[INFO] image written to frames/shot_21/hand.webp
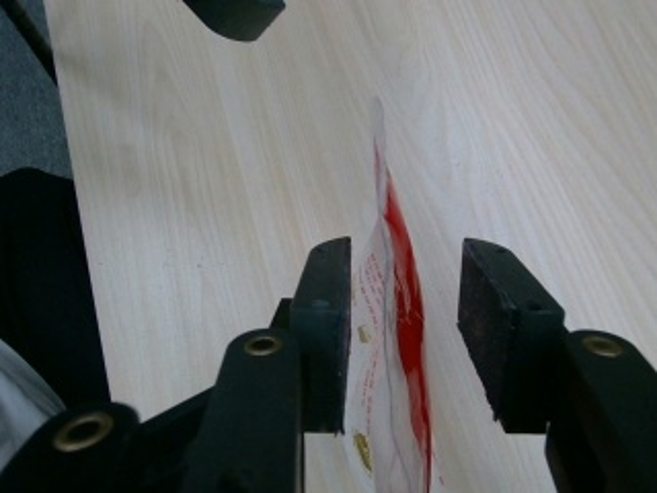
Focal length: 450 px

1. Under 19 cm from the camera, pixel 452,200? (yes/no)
No.
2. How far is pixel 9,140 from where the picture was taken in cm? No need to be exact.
Around 99 cm.
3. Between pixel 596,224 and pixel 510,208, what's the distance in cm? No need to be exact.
Around 6 cm.
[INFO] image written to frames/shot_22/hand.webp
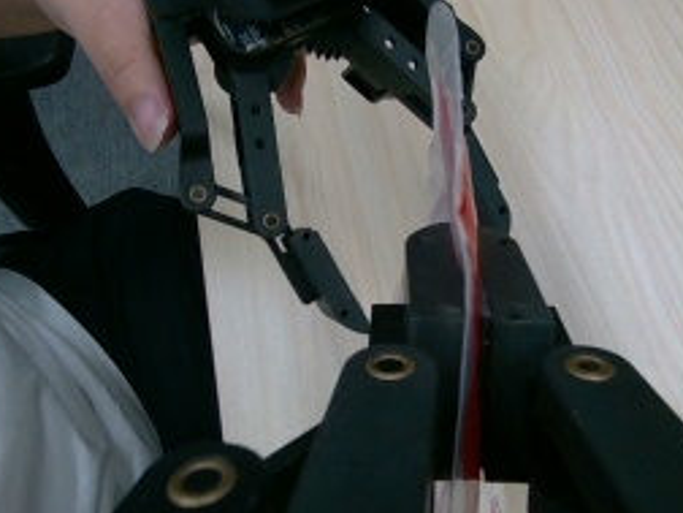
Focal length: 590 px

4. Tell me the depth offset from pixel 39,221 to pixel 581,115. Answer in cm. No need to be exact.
Around -17 cm.
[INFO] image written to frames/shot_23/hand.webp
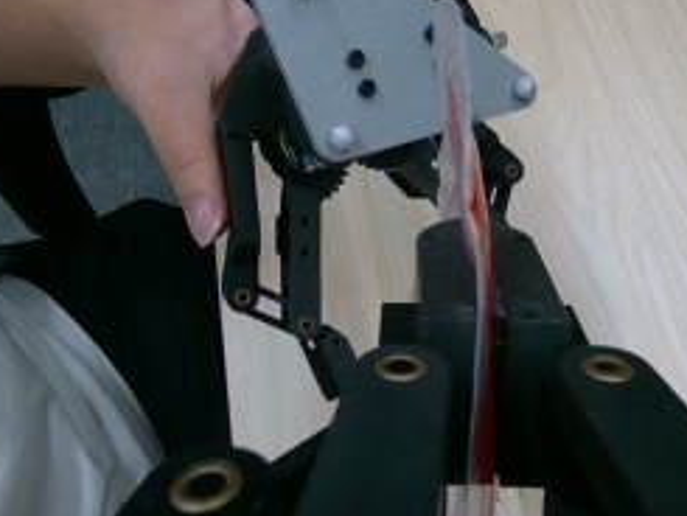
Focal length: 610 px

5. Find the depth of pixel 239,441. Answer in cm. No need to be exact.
Around 35 cm.
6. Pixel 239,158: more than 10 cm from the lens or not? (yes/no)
Yes.
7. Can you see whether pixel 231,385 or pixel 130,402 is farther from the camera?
Pixel 130,402.
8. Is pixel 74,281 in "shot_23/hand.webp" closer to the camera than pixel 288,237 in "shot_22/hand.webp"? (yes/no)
No.
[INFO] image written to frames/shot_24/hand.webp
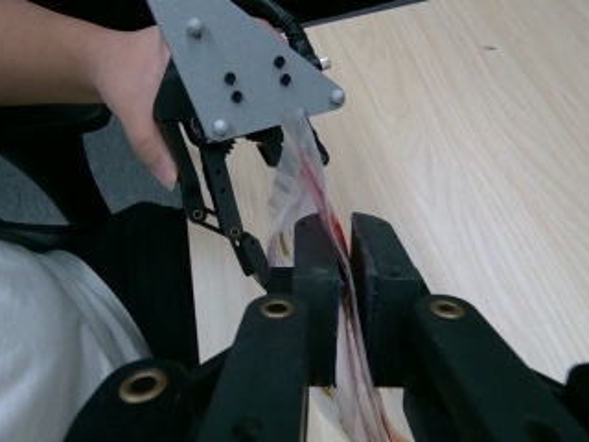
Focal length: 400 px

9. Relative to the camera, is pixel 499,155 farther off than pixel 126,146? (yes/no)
No.
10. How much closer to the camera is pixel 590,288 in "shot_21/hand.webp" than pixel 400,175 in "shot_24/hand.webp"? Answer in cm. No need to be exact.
12 cm.
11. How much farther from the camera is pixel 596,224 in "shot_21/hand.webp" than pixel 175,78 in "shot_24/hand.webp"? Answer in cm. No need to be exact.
10 cm.
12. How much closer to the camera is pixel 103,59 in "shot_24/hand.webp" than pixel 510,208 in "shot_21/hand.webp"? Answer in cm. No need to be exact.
5 cm.
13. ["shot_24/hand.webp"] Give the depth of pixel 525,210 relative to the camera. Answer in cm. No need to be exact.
Around 36 cm.
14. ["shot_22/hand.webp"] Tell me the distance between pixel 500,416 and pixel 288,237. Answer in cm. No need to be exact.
Around 11 cm.
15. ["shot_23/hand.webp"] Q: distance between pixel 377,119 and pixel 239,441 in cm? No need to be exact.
Around 25 cm.
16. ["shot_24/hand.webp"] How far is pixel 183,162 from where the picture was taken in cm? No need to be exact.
Around 21 cm.
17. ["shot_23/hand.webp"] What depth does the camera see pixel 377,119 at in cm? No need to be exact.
Around 16 cm.
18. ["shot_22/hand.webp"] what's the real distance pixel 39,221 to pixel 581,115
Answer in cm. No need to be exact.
Around 46 cm.
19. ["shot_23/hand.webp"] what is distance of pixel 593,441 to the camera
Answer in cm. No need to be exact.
Around 6 cm.
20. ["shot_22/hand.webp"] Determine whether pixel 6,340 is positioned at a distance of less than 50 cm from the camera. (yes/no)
Yes.
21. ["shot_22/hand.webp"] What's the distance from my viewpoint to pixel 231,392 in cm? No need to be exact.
Around 35 cm.
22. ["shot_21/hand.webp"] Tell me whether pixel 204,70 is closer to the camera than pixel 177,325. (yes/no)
No.
